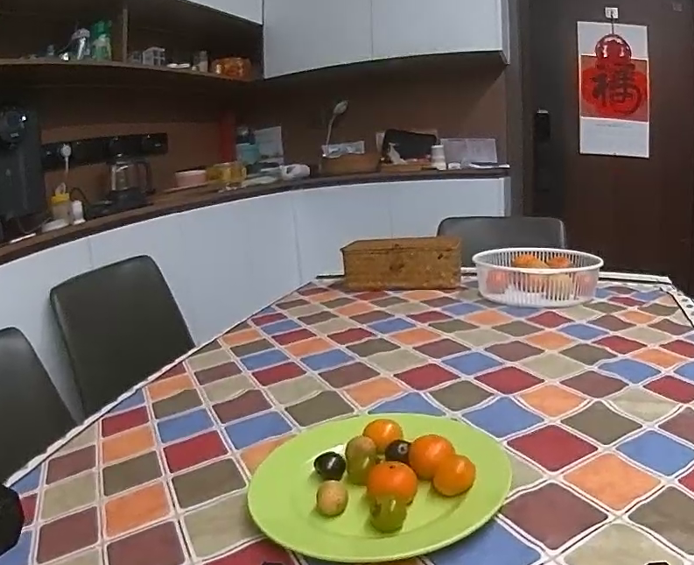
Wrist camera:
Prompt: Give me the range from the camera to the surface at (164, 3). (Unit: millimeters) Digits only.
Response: 1701

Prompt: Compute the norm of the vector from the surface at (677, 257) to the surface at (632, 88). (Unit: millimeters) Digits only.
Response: 850

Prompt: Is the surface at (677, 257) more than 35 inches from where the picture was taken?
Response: Yes

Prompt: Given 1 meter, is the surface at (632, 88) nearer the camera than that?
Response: No

